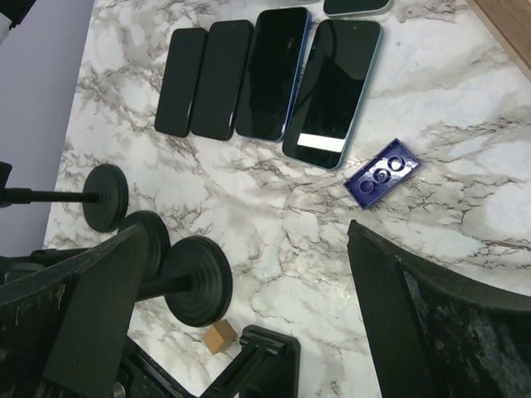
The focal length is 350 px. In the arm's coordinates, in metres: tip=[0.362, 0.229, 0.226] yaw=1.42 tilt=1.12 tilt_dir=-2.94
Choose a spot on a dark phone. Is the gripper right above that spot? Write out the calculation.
Dark phone: pixel (281, 28)
Spot straight below the gripper: (385, 232)
Offset right in the picture ≈ -0.095 m
Offset up in the picture ≈ 0.224 m
Picture right, in the arm's axes = (cos(yaw), sin(yaw)) = (cos(1.42), sin(1.42)) = (0.150, 0.989)
Picture up, in the arm's axes = (-sin(yaw), cos(yaw)) = (-0.989, 0.150)
Move = offset right × picture right + offset up × picture up = -0.095 × (0.150, 0.989) + 0.224 × (-0.989, 0.150) = (-0.236, -0.060) m
Goal = tip + move = (0.362, 0.229) + (-0.236, -0.060) = (0.126, 0.169) m
Distance to move = √((-0.236)² + (-0.060)²) = 0.244 m
Lined up (within 0.02 m)? 0.244 ≥ 0.02, so no
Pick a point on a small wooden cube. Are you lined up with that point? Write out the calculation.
Small wooden cube: pixel (219, 336)
Spot straight below the gripper: (385, 232)
Offset right in the picture ≈ -0.183 m
Offset up in the picture ≈ -0.113 m
Picture right, in the arm's axes = (cos(yaw), sin(yaw)) = (cos(1.42), sin(1.42)) = (0.150, 0.989)
Picture up, in the arm's axes = (-sin(yaw), cos(yaw)) = (-0.989, 0.150)
Move = offset right × picture right + offset up × picture up = -0.183 × (0.150, 0.989) + (-0.113) × (-0.989, 0.150) = (0.084, -0.198) m
Goal = tip + move = (0.362, 0.229) + (0.084, -0.198) = (0.446, 0.031) m
Distance to move = √(0.084² + (-0.198)²) = 0.215 m
Lined up (within 0.02 m)? 0.215 ≥ 0.02, so no
